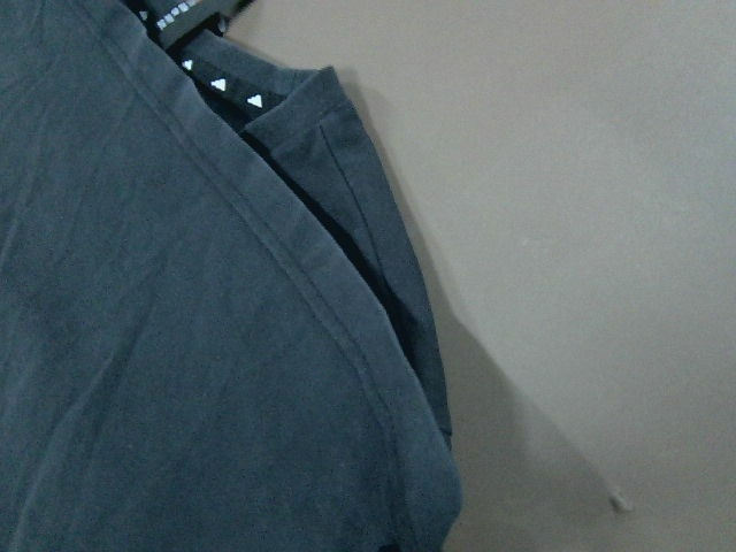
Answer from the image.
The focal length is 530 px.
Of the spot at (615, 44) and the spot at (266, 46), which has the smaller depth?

spot at (615, 44)

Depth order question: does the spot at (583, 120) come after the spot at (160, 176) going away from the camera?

no

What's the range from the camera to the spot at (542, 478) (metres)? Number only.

0.159

